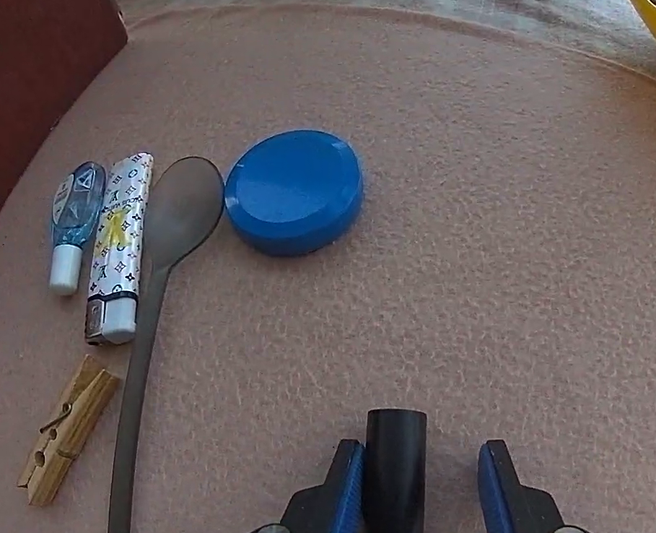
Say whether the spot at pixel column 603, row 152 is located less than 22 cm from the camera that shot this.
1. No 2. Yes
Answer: 2
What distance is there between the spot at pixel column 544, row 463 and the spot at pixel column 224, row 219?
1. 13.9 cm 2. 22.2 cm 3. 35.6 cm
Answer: 1
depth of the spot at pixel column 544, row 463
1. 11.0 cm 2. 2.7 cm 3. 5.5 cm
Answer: 1
